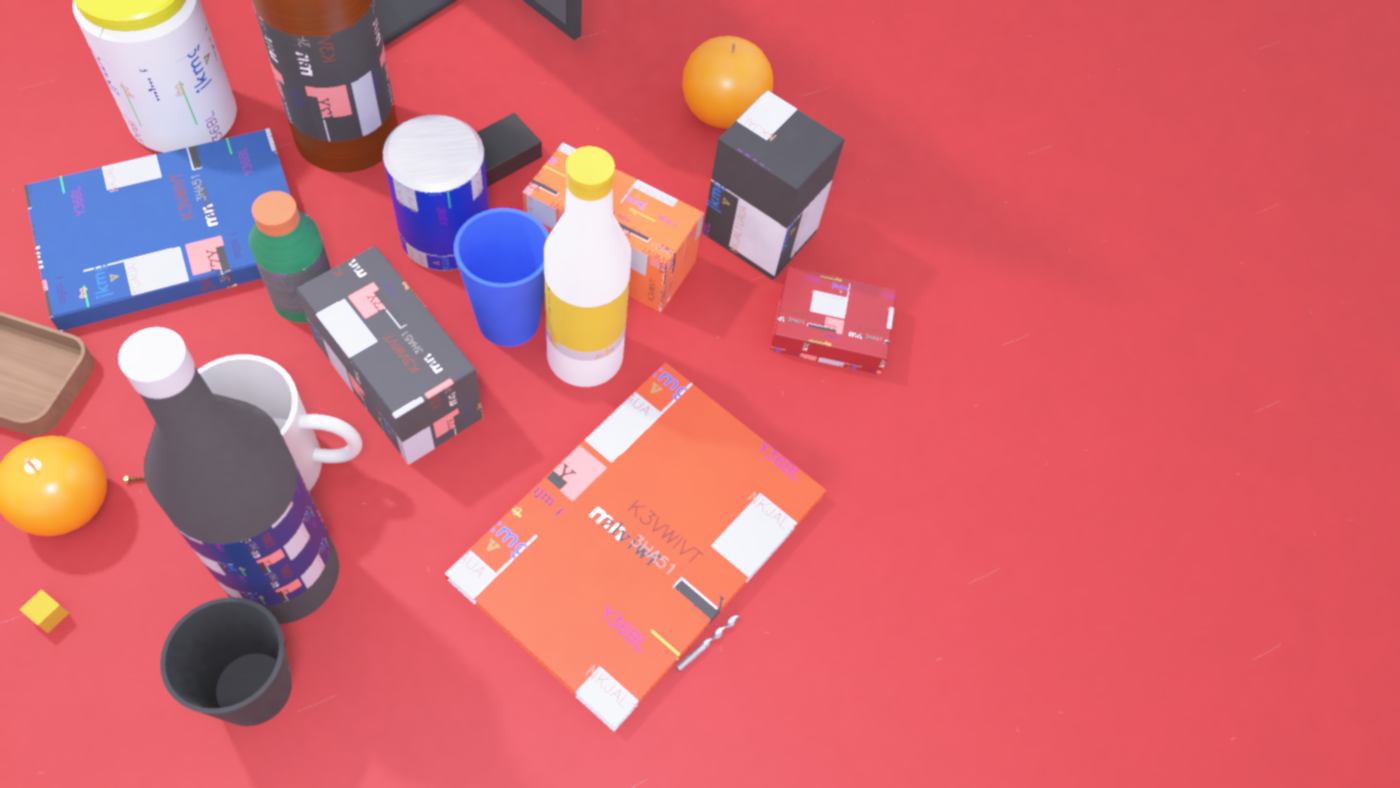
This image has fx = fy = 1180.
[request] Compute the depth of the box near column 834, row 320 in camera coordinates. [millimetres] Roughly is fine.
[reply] About 942 mm.
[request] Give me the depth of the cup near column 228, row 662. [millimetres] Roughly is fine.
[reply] About 787 mm.
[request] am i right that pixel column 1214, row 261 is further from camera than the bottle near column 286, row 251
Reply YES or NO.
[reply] YES.
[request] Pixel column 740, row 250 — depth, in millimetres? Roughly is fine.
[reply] About 985 mm.
